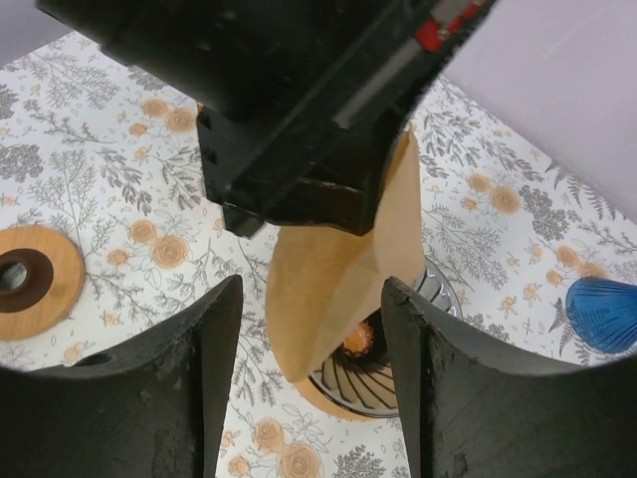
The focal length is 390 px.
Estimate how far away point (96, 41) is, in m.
0.09
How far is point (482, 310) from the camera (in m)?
0.46
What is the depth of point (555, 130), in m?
0.54
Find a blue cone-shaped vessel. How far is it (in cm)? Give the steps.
Pixel: (600, 304)
Edges: (601, 279), (601, 351)
Apparent size = 351 − 279 = 72 px
Actual size ≈ 8.5 cm
Distance from the camera = focal length × actual size / apparent size = 390 × 8.5 / 72 = 46.0 cm
